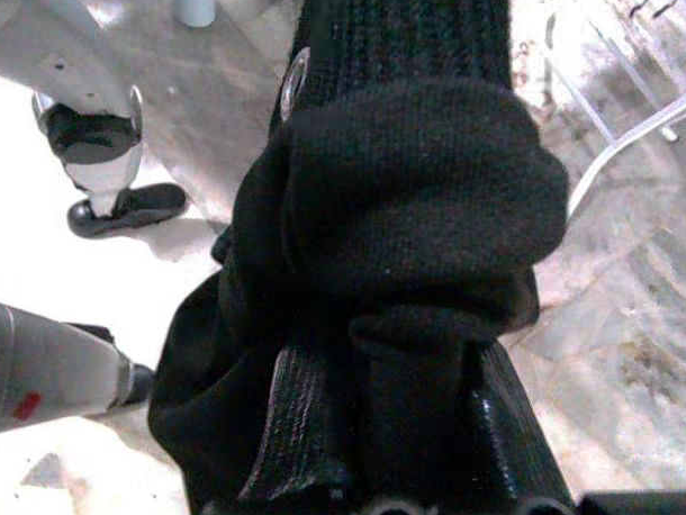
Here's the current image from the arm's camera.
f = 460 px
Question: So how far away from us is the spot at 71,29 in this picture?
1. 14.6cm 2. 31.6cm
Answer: 2.

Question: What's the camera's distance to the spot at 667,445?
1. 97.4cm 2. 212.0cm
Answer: 1.

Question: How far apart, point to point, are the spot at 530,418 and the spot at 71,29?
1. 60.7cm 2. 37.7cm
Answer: 2.

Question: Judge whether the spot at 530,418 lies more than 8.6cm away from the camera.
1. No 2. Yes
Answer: 1.

